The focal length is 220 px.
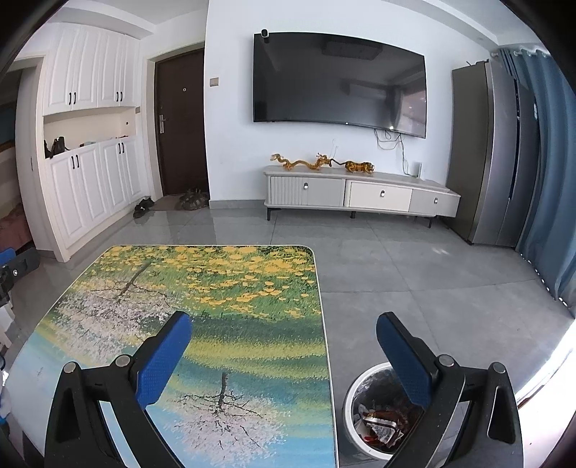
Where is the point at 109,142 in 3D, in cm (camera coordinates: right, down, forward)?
(-188.4, -117.1, 160.9)

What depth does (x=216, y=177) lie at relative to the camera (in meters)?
1.982

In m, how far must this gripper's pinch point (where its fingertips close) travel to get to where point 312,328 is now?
0.197

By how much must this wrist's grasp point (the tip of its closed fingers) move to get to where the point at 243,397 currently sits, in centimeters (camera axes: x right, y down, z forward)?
(-4.8, 13.2, 8.3)

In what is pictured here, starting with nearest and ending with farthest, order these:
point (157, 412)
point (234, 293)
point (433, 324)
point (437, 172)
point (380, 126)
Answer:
point (157, 412) < point (234, 293) < point (433, 324) < point (380, 126) < point (437, 172)

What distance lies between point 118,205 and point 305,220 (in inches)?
82.03

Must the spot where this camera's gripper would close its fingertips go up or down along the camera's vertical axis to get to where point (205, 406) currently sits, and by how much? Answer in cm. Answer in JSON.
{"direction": "down", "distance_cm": 14.3}

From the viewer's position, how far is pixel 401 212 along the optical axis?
1.721 metres

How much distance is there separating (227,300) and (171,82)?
9.925ft

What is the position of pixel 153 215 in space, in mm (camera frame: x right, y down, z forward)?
(-1412, -381, 2082)

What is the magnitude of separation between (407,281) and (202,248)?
1.104m

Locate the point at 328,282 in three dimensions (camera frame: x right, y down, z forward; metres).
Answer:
(0.231, 0.166, 1.136)

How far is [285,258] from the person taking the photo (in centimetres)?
47.4

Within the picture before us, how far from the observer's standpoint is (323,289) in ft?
3.553

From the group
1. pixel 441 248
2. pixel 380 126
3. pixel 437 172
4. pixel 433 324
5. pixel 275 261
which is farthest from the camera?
pixel 437 172

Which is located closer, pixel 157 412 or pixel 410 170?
pixel 157 412

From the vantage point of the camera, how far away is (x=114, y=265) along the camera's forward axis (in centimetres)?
44.3

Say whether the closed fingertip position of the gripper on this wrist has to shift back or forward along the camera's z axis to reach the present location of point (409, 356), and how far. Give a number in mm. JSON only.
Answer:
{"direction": "back", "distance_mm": 58}

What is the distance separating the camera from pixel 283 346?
0.279m

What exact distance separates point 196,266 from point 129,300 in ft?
0.539

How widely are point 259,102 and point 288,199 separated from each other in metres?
0.890

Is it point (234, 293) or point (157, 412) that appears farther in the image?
point (234, 293)

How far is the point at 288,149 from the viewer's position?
1.801m

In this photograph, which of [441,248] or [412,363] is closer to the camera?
[412,363]

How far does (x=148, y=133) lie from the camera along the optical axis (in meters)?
2.149

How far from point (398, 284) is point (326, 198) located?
2.965ft

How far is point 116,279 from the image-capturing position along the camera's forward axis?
0.397 meters
